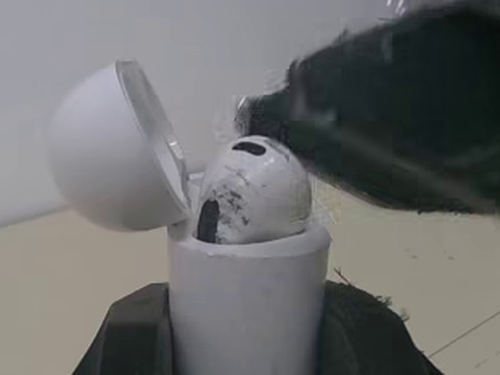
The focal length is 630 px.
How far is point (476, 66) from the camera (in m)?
0.072
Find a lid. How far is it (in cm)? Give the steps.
Location: (116, 160)
Endpoints: (85, 81), (142, 230)
Apparent span = √((142 - 85)² + (230 - 81)²) = 160 px
True span ≈ 1.9 cm
Distance = focal length · true span / apparent span = 630 · 1.9 / 160 = 7.5 cm
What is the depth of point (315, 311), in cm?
8.1
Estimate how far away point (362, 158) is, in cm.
7.6
